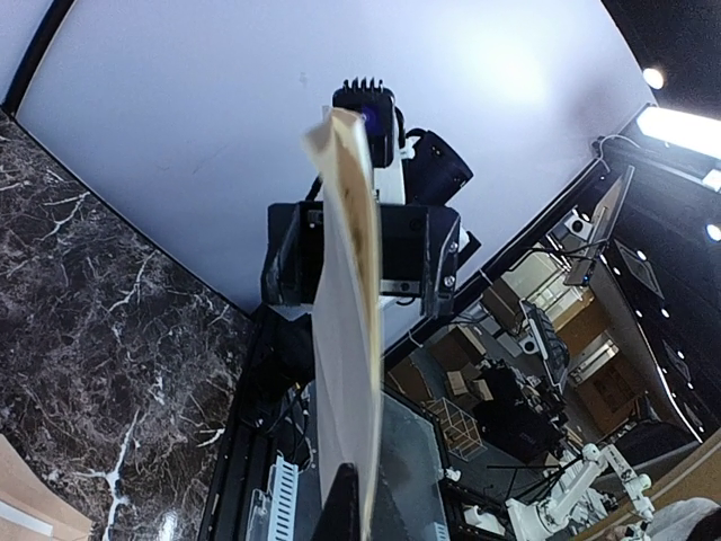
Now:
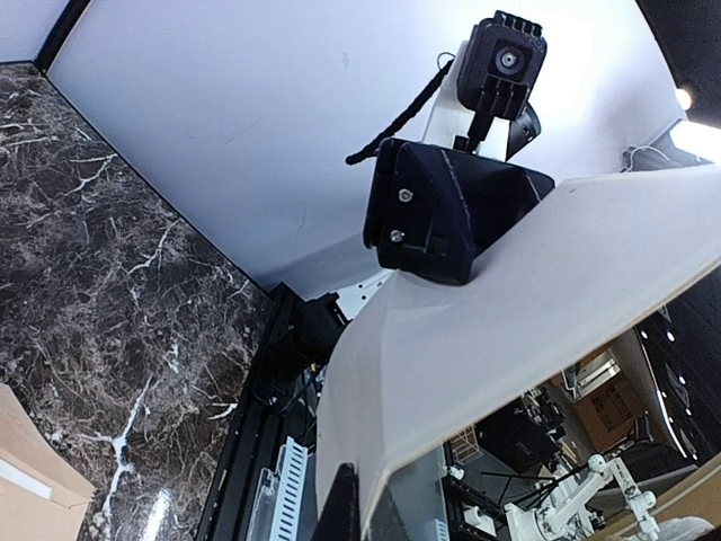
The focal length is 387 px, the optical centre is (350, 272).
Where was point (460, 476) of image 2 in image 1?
[456, 477]
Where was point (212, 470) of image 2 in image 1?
[204, 496]
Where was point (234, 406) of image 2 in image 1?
[222, 431]
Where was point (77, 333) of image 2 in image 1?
[63, 375]
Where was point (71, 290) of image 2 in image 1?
[54, 334]
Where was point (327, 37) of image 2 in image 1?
[283, 58]
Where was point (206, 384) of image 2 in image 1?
[193, 413]
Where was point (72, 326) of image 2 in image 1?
[58, 369]
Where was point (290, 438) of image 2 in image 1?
[279, 458]
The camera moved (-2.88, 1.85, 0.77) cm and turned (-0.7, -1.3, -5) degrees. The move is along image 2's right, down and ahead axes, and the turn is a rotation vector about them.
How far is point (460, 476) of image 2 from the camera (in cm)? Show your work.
Match in image 1: (456, 477)
Lens distortion: too large to triangulate
Depth ≈ 75.9 cm
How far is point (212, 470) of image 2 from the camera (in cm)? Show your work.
Match in image 1: (204, 496)
Lens distortion: too large to triangulate
Depth ≈ 38.0 cm
